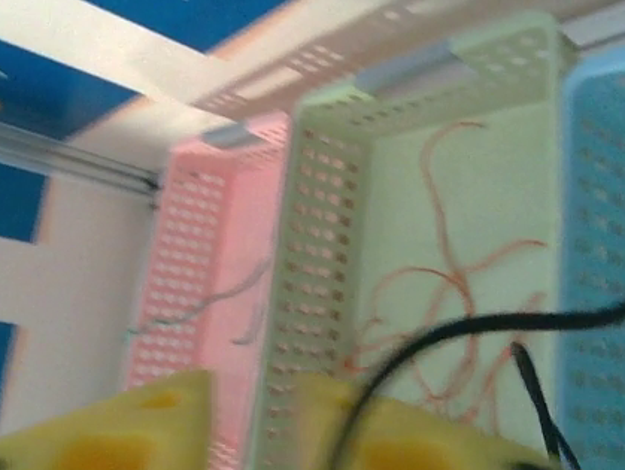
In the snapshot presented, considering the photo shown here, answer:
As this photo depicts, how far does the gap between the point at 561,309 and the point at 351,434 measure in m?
0.227

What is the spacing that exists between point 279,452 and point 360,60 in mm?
313

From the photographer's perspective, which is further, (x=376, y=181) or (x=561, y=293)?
(x=376, y=181)

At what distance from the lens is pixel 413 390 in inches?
16.45

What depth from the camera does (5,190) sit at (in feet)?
2.462

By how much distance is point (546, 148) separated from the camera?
0.378 m

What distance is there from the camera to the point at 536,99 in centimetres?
38.3

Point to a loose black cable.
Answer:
(607,311)

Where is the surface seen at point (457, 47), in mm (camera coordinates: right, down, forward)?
(84, -110, 344)

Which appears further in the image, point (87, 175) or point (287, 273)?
point (87, 175)

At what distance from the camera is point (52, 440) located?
0.068 meters

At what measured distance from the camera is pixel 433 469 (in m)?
0.076

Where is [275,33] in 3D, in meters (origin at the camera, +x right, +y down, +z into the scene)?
(-0.029, -0.160, 0.456)

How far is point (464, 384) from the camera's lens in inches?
15.39

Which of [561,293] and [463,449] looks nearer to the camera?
[463,449]

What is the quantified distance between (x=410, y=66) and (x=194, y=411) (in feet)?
1.080

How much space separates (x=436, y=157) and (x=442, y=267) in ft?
0.272

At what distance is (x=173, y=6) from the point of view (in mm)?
428
